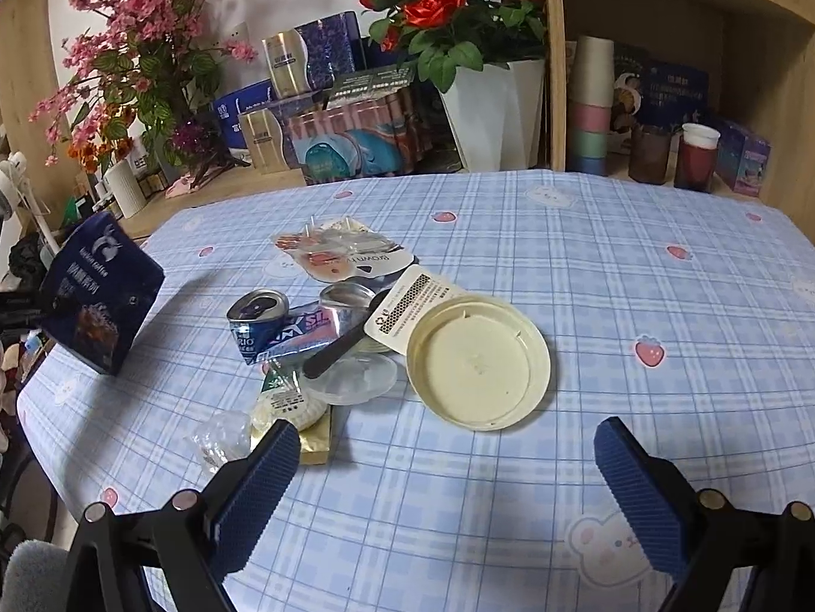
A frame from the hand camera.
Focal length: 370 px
When the box located at 742,151 is moved over to the lid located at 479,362, does it end up farther from the camera or closer to it? closer
Against the lid, is the box located at 742,151 down or up in the picture? up
Along the horizontal axis of the image, is the box located at 742,151 left or right of the lid? right
In the robot's view, is the lid wider than 15 cm? no
